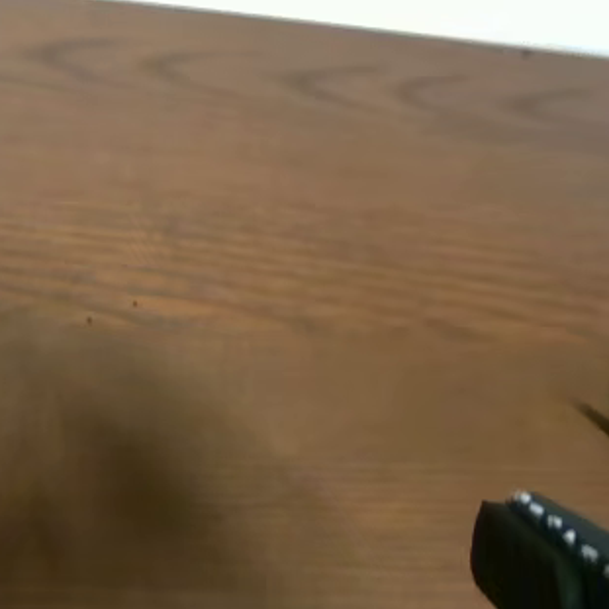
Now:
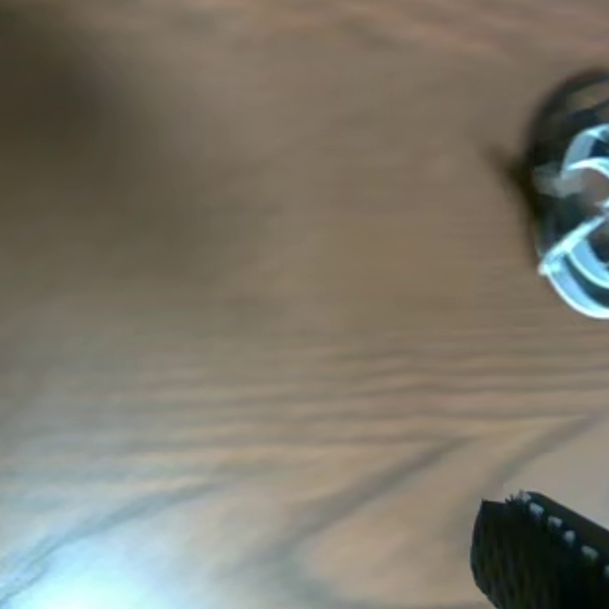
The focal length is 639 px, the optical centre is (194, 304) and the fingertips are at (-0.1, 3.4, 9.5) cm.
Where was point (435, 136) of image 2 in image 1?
[529, 398]
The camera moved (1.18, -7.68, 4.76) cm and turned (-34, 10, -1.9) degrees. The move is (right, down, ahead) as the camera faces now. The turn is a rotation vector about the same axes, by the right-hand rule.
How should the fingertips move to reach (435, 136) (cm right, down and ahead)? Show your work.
In image 1: (529, 398)
Lens distortion: small
With the camera's turn undone = (529, 398) rotated by (34, -10, 1.9) degrees = (421, 15)
Shift in y = 15 − 136 = -121 px
Pixels from centre = 15 − 304 = -289 px
Depth = (focal length × move down − pixels from centre × move ahead) ÷ shift = (639 × (-7.68) − (-289) × 4.76) ÷ (-121) = (-4907.52 − (-1375.64)) ÷ (-121) = -3531.88 ÷ (-121) = 29.2 cm
Right of the camera ≈ 11.1 cm
Down from the camera ≈ -7.8 cm
From the fingertips = (right, down, depth) − fingertips = (11.1, -7.8, 29.2) − (-0.1, 3.4, 9.5) = (11.2, -11.2, 19.7) cm
Would closing now pinch that exact spot? no
